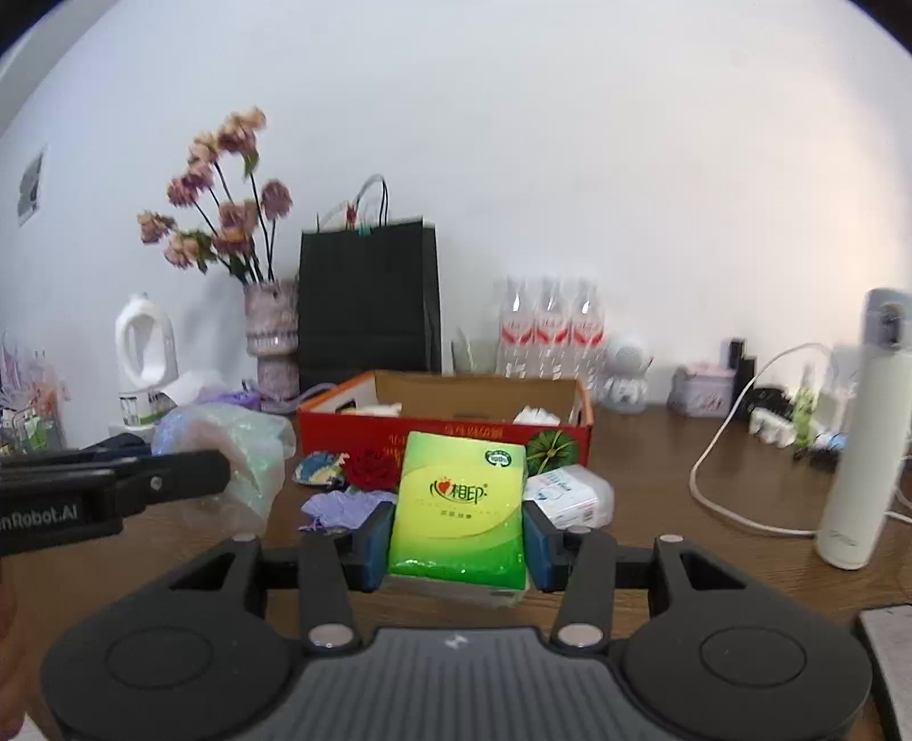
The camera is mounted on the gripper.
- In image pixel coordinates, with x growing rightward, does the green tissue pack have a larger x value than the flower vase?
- yes
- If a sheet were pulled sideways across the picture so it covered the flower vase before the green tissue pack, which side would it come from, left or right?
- left
